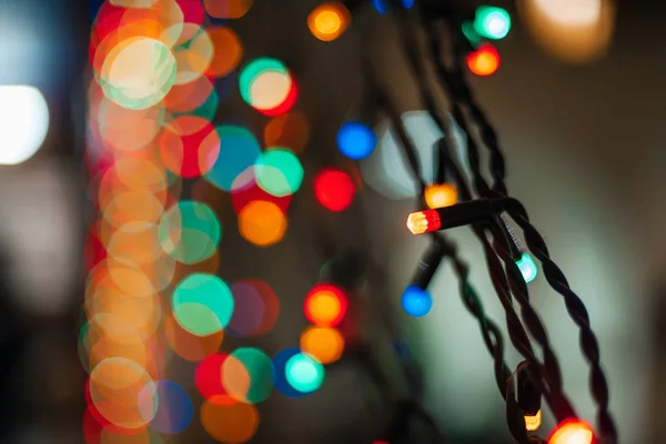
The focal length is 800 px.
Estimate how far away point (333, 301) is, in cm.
40.4
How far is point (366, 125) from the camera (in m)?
0.372
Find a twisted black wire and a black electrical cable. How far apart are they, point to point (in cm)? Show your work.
Twisted black wire: pixel (534, 233), depth ~ 27.7 cm
Black electrical cable: pixel (492, 260), depth ~ 27.8 cm
Offset in the image plane ~ 1.7 cm
Depth offset = 27.8 - 27.7 = 0.1 cm
Total distance = sqrt(offset in the image plane**2 + depth offset**2) = sqrt(1.7**2 + 0.1**2) = 1.7 cm
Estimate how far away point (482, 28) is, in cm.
30.4
